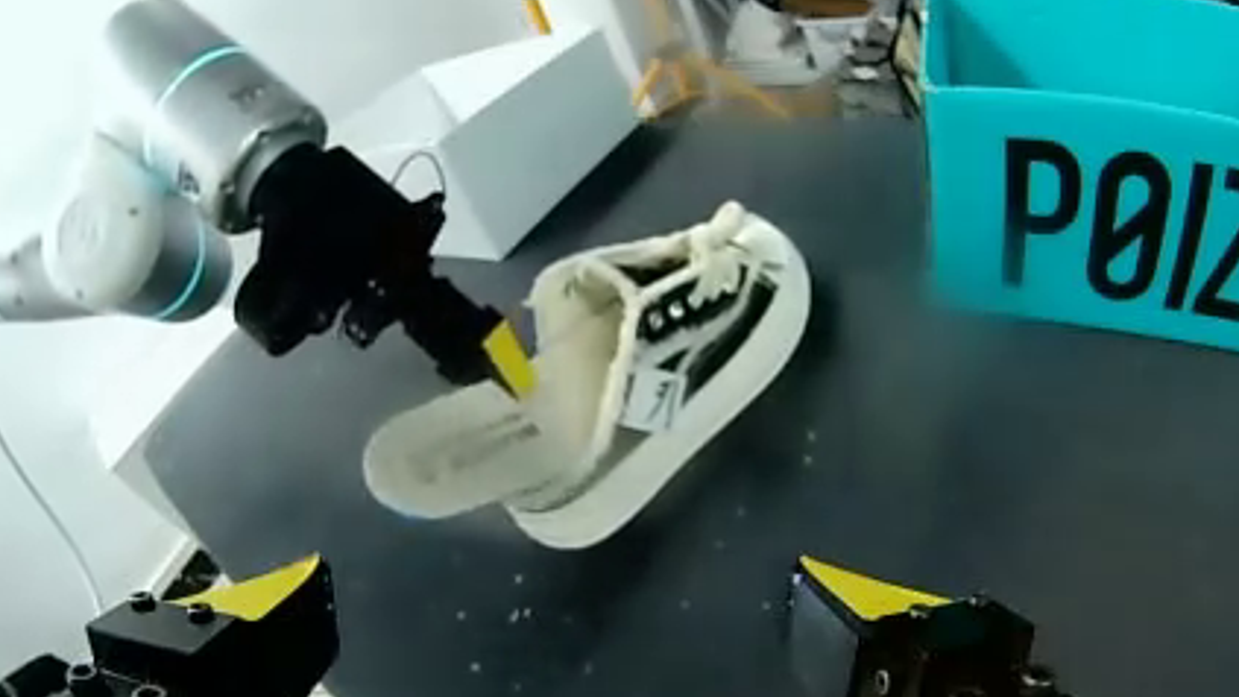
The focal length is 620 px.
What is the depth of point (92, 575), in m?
1.321
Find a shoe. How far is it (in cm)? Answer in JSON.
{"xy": [663, 332], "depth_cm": 32.4}
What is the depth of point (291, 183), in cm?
30.9
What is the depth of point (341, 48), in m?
1.595
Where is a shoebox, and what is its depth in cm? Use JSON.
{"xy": [514, 121], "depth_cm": 59.2}
